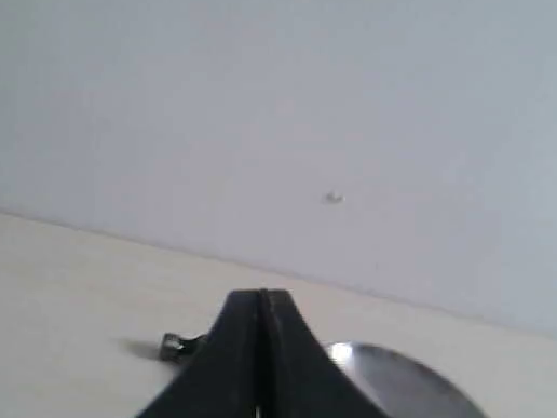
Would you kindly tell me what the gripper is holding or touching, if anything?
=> Nothing is clearly being held, though the view doesn't show whether the gripper is touching the item behind it.
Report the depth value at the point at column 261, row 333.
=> I'd estimate 3.8 inches.
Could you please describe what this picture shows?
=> A dark gripper is in front of a rounded, shiny grey metallic item on a pale surface, with a short black cylindrical part to its left and a plain light grey wall behind.
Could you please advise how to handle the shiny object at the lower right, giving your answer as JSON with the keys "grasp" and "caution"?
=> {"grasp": "Take hold of it gently but firmly by the rim and keep it level.", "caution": "Its smooth surface may be slippery, so lift it slowly."}
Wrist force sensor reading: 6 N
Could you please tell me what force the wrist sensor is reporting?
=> The wrist force sensor is reporting 6 N.
